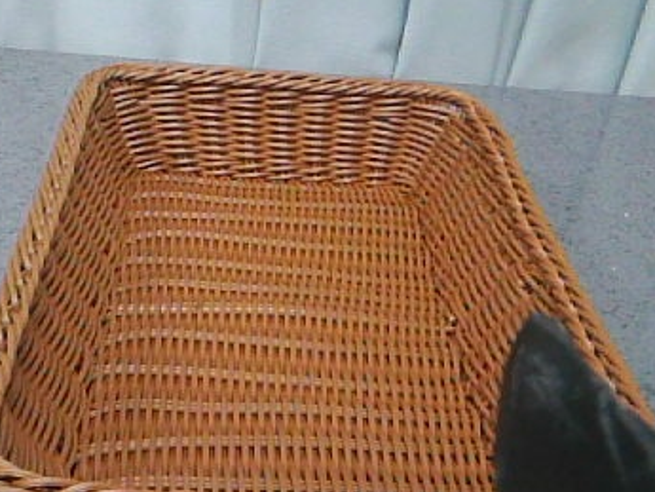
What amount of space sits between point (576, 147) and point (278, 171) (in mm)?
246

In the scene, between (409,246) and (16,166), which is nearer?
(409,246)

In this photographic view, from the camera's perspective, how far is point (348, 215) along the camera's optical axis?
1.780 feet

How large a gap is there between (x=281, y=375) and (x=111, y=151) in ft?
0.588

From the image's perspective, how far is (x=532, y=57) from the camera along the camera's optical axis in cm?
76.7

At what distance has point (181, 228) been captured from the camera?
508 millimetres

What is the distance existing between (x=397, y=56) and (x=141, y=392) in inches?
17.06

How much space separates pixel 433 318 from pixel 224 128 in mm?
177

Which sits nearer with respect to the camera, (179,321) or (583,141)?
(179,321)

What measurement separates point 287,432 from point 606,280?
239 mm

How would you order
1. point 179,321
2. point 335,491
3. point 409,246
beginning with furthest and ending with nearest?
1. point 409,246
2. point 179,321
3. point 335,491

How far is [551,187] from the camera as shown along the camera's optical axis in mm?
634

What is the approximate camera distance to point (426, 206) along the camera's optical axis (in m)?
0.547

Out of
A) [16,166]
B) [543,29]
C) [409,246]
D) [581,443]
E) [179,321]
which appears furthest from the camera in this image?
[543,29]

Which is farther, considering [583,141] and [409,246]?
[583,141]

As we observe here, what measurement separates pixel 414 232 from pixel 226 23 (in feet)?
0.916

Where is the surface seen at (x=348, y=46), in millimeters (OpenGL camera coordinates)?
(17, 158, -738)

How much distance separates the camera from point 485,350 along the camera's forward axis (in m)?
0.432

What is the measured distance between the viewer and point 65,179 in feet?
1.412

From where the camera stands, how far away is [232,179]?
1.845 feet

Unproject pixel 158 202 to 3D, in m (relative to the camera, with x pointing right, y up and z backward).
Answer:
(-0.097, 0.025, -0.527)

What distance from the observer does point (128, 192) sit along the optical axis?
20.64 inches

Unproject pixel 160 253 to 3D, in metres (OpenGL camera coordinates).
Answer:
(-0.088, -0.004, -0.487)
